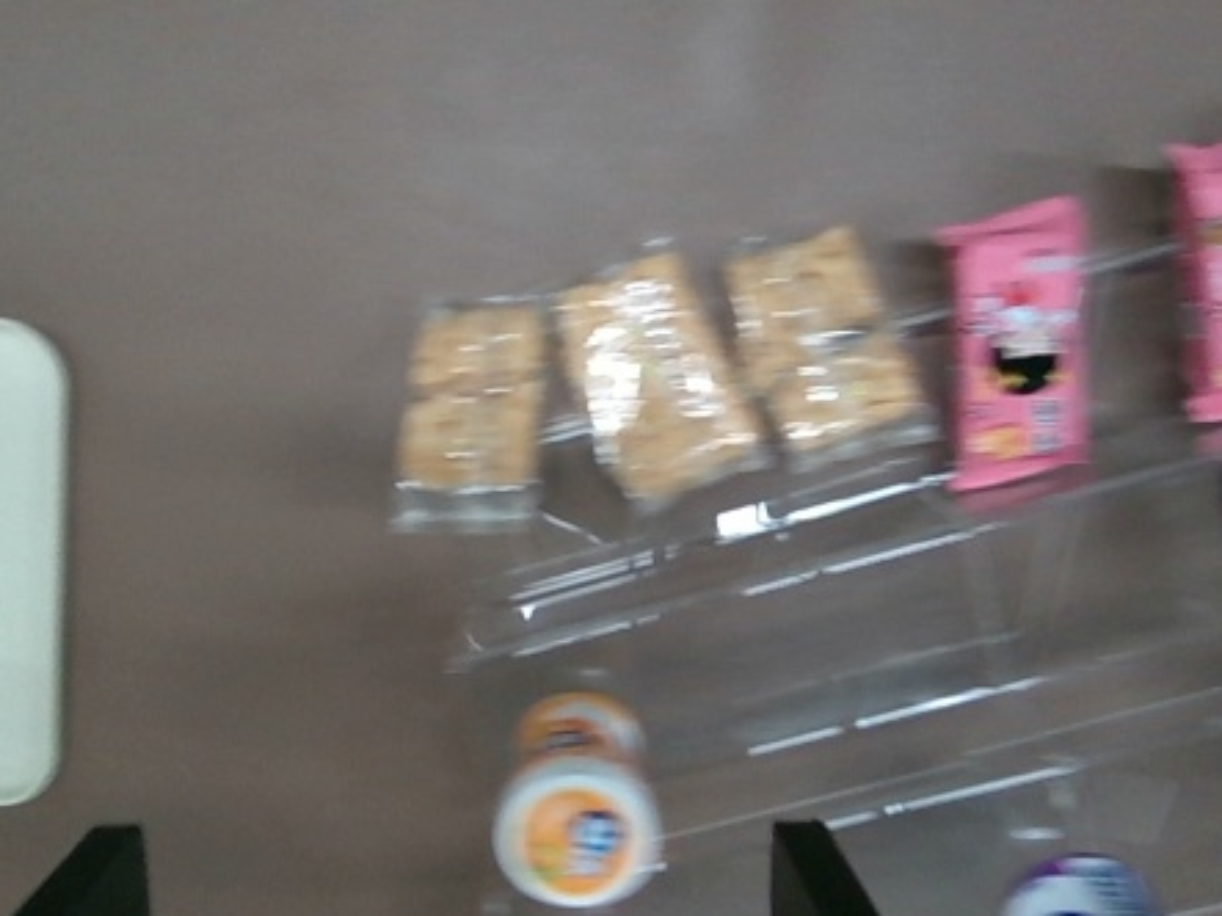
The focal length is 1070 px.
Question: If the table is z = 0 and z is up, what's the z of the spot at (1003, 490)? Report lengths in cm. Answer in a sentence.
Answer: It's 5.1 cm up.

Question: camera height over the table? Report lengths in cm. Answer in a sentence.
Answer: It's 53.5 cm up.

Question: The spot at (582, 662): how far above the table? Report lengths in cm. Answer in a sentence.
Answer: Its height is 0.0 cm.

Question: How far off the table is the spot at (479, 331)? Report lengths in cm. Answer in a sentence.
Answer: Its height is 2.6 cm.

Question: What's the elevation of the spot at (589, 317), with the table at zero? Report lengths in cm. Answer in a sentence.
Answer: It's 2.5 cm up.

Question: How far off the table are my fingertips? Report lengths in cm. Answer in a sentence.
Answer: The drop is 39.1 cm.

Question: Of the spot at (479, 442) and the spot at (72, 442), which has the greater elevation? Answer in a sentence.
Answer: It's the spot at (479, 442).

